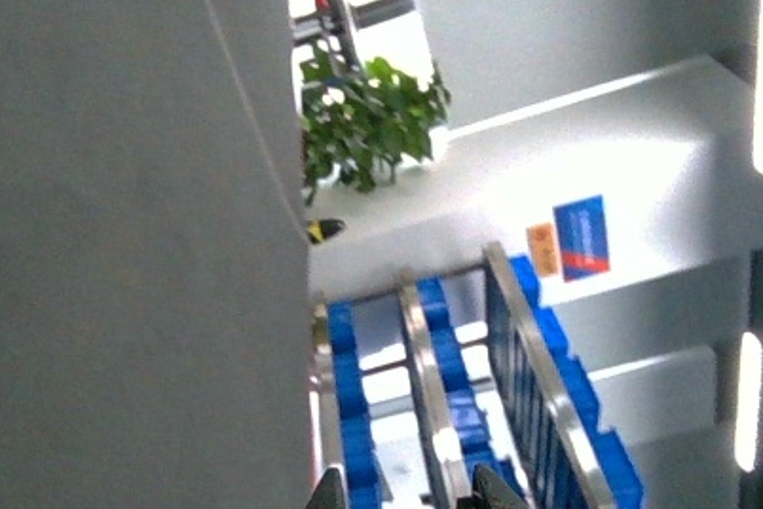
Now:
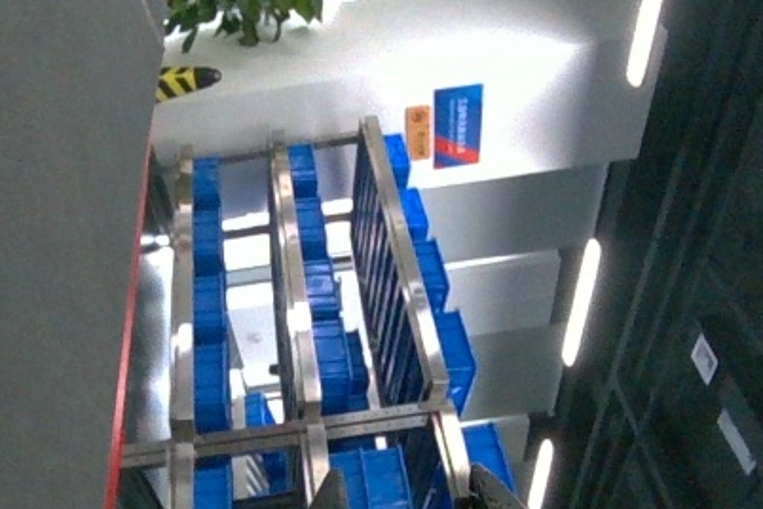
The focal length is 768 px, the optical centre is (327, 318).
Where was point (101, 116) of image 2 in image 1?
[264, 330]
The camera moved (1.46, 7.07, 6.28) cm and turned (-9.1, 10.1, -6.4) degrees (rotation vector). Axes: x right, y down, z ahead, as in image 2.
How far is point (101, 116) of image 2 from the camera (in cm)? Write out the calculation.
In image 1: (264, 330)
Lens distortion: small
Corrected for the turn = (264, 330) rotated by (9.1, -10.1, 6.4) degrees = (129, 190)
Disparity in y = 190 − 116 = 74 px
Pixels from centre = 190 − 318 = -128 px
Depth = (focal length × move down − pixels from centre × move ahead) / disparity = (768 × 7.07 − (-128) × 6.28) / 74 = (5429.76 − (-803.84)) / 74 = 6233.6 / 74 = 84.2 cm
